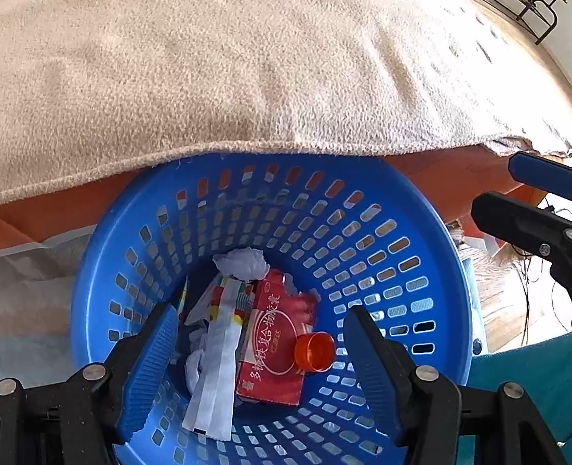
Q: depth of the red packet at [278, 346]
Report lengths in cm. A rough figure will do. Format: JSON
A: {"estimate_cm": 34}
Q: Which object, the orange cup at [314, 353] or the blue perforated basket at [407, 222], has more distance to the camera? Format: JSON
A: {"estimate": "orange cup"}
Q: what is distance of the striped wrapper at [217, 367] to the camera
Report lengths in cm. A rough figure will do. Format: JSON
A: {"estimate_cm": 27}
Q: Based on this photo, what's the distance between point [193, 114] and the red packet at [278, 346]? Report lengths in cm. A rough figure will do. Format: JSON
A: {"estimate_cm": 28}
Q: At what distance from the camera does point [193, 114] appear? Report lengths in cm. A rough figure will do. Format: JSON
A: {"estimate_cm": 12}
Q: is point [295, 203] further away than 50 centimeters from cam
Format: JSON
A: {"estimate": false}
Q: What's the z-distance of point [69, 300] from the camera? Report lengths in cm. A rough figure will do. Format: JSON
A: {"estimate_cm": 33}
